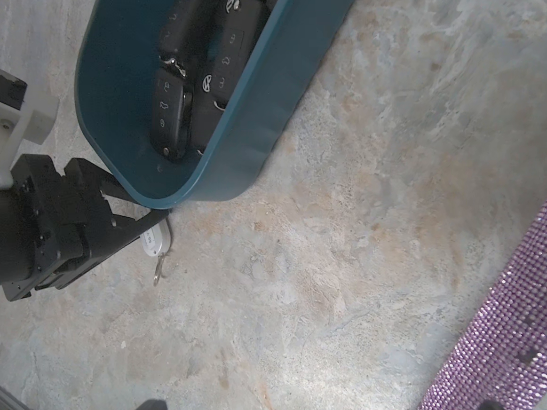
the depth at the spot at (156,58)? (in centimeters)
Approximately 30.7 cm
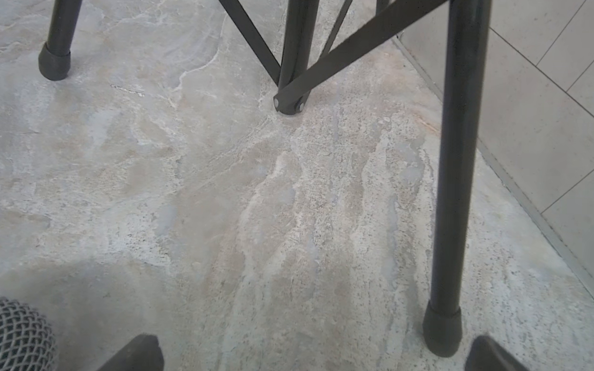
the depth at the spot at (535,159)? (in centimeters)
Approximately 29.4 cm
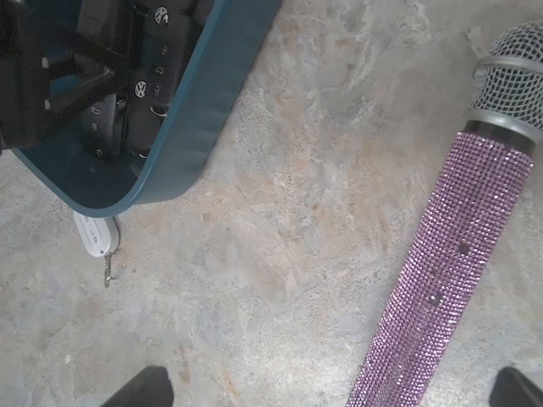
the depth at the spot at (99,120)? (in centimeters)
Approximately 30.5 cm
